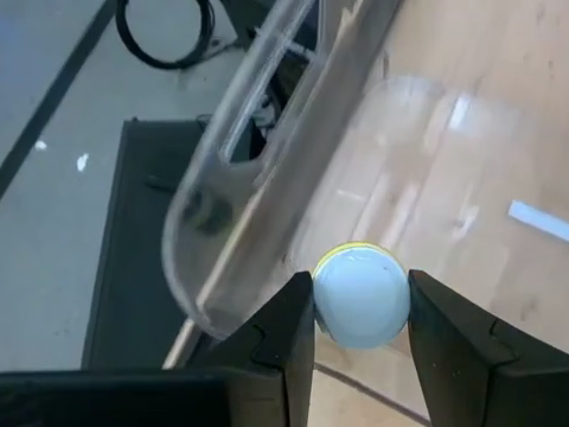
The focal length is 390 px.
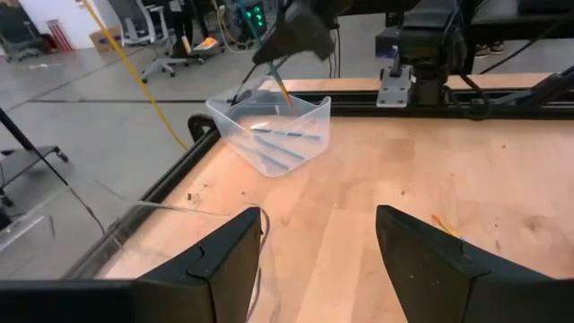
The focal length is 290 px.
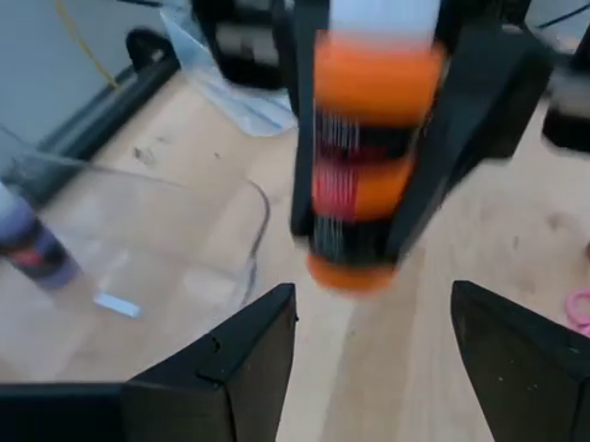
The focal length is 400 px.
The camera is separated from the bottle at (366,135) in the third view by 10cm.
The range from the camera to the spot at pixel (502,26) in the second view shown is 63cm.
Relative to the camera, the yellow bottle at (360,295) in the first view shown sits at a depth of 9cm.
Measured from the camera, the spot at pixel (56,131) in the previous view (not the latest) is 288cm away.
